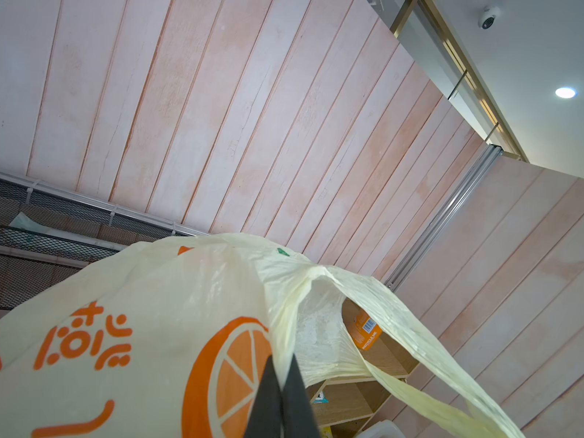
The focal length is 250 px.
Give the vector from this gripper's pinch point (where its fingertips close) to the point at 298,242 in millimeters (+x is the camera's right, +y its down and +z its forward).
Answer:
(21, 11, 616)

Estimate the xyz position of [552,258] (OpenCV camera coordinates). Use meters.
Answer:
(0.671, 0.096, 0.667)

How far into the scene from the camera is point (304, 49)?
1.643ft

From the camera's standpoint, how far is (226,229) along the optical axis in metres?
0.596

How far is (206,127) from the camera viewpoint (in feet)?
1.584

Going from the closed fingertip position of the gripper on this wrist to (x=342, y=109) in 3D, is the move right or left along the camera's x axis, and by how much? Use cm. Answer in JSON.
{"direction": "right", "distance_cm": 12.1}

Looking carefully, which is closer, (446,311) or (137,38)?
(137,38)

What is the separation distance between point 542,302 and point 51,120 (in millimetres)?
1118

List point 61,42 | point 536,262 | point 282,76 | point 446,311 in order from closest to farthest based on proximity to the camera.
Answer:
point 61,42 → point 282,76 → point 536,262 → point 446,311

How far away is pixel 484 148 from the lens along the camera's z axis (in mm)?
827

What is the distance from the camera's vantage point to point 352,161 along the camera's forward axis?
2.178 ft

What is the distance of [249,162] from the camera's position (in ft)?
1.813

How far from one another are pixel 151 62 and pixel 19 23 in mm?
159

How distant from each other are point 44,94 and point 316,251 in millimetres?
656

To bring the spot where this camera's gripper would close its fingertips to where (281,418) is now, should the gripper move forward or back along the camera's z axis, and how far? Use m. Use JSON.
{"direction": "back", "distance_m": 0.028}

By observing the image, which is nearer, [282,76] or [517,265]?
[282,76]

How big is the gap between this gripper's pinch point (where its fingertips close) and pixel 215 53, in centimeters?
49.7

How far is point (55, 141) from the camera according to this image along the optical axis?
0.389 m

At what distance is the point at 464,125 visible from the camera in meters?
0.755

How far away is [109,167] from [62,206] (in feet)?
0.311

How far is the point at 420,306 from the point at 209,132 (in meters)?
0.846

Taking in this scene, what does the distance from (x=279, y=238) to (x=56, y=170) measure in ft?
1.562

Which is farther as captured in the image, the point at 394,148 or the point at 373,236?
the point at 373,236

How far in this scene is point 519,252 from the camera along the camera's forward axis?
0.717 m

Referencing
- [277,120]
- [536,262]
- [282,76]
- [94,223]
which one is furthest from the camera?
[536,262]

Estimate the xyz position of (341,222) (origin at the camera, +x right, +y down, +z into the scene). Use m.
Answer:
(0.144, 0.010, 0.741)

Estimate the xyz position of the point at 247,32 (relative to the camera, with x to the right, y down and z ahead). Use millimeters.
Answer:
(-82, -314, 449)
